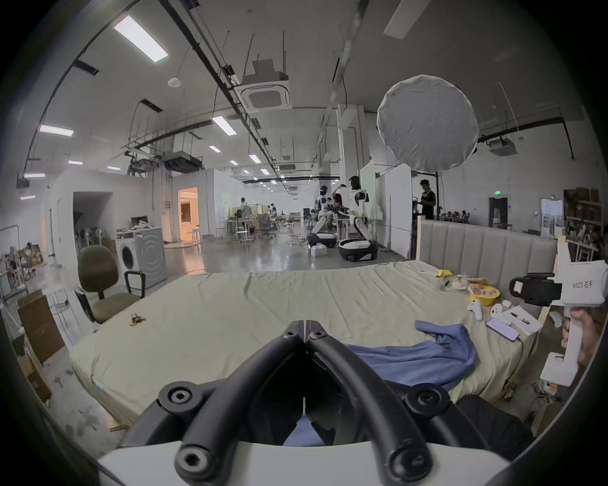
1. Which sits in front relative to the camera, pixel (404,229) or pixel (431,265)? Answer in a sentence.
Pixel (431,265) is nearer.
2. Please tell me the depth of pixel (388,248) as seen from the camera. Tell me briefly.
Roughly 3.79 meters from the viewpoint.
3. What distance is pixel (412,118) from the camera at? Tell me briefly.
0.99 meters.
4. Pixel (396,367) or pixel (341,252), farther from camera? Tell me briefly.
Pixel (341,252).
